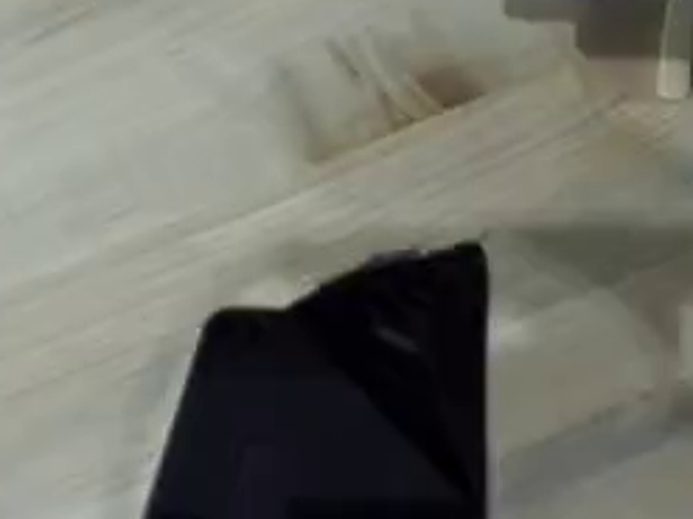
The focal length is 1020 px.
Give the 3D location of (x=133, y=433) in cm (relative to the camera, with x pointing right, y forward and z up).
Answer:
(-8.2, 42.4, -6.8)

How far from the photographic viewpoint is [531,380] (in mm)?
408

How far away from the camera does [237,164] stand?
1.396ft

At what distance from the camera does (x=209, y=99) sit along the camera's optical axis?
42.8cm

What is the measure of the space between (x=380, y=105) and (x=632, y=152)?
10.6 cm

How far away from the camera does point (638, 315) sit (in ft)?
1.327

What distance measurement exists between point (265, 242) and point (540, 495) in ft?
0.491

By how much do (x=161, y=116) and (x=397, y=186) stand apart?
100 mm

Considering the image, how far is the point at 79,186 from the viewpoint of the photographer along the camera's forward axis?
1.417ft

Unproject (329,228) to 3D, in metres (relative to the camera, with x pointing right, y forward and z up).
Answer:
(-0.006, 0.420, 0.013)

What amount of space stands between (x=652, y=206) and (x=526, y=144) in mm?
58

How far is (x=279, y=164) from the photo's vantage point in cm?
42.4

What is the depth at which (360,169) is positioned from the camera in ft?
1.377

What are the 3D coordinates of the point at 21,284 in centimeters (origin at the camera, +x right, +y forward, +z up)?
(-12.8, 43.2, -0.9)

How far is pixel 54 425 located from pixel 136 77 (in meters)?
0.143

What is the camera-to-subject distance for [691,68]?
0.405 m

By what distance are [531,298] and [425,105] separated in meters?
0.091

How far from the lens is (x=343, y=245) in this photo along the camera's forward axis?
0.419 m
